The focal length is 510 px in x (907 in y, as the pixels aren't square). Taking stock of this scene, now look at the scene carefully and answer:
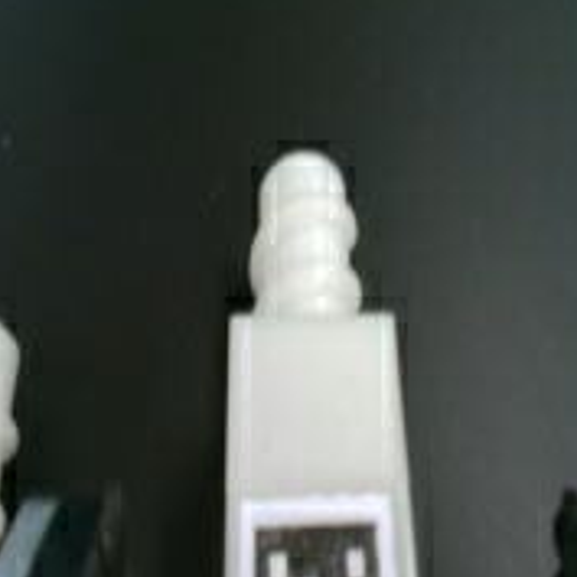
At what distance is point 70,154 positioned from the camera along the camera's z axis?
0.140 m

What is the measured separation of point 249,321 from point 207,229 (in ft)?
0.146

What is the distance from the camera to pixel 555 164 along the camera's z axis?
14.6 centimetres

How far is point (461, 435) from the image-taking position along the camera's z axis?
12.2 centimetres

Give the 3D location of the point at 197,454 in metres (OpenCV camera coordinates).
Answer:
(-0.021, 0.021, 0.118)

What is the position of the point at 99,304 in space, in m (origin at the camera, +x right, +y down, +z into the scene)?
(-0.046, 0.002, 0.128)

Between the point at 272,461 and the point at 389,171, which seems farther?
the point at 389,171

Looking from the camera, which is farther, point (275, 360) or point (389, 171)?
point (389, 171)

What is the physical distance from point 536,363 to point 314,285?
6.3cm

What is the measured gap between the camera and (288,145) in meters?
0.144

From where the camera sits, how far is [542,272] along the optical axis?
13.5cm

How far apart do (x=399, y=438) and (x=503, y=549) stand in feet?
0.140

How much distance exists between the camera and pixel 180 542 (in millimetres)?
112

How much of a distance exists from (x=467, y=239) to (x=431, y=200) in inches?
0.44

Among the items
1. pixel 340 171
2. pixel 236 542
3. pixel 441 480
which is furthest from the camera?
pixel 340 171

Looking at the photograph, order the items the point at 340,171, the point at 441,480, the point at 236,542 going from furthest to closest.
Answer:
the point at 340,171 > the point at 441,480 > the point at 236,542

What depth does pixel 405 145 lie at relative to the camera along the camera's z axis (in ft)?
0.478

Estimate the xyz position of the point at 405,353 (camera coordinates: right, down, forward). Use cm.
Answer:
(2.9, 0.9, 12.7)

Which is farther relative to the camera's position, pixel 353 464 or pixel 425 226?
pixel 425 226

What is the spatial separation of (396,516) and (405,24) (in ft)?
0.337

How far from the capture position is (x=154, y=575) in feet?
0.362

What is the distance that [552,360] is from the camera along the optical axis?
0.128 metres
